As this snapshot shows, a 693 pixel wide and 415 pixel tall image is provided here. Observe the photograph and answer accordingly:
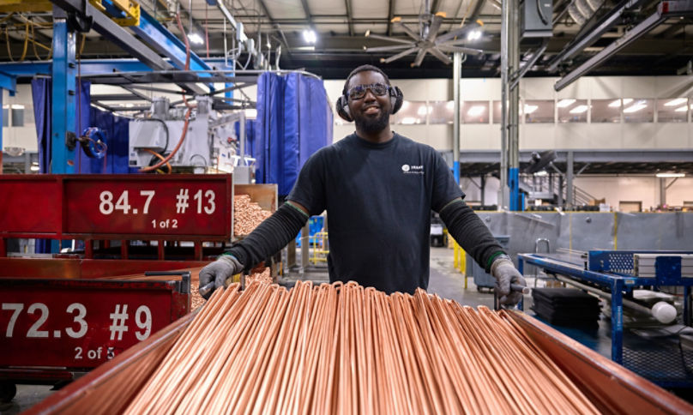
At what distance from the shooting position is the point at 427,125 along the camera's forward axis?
54.4ft

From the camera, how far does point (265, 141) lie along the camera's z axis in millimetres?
6152

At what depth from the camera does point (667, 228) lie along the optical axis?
305 inches

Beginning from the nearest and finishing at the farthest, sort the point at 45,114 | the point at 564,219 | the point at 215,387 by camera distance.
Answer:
the point at 215,387
the point at 45,114
the point at 564,219

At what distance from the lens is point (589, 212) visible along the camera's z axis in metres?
8.03

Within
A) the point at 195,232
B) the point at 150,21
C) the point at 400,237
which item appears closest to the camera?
the point at 400,237

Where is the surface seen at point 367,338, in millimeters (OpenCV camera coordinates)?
(49, 302, 822)

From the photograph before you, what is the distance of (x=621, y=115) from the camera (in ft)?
53.1

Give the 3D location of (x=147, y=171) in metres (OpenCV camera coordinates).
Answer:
(-3.03, -0.56, 5.44)

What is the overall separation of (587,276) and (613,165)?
2081 cm

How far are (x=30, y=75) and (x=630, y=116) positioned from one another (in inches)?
835

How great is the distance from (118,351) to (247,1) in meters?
12.2

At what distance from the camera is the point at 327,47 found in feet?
49.2

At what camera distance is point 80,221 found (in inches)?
116

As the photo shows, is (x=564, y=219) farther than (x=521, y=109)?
No

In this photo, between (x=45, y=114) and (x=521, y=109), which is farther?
(x=521, y=109)

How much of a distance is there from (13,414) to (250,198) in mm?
3222

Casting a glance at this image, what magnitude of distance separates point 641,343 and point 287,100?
577 centimetres

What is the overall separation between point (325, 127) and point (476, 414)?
6.16 meters

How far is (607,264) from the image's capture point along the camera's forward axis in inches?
136

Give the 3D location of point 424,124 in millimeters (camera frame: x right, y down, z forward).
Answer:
(3636, -3877, 16672)

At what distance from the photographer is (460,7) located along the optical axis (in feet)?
40.6

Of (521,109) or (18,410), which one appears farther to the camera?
(521,109)
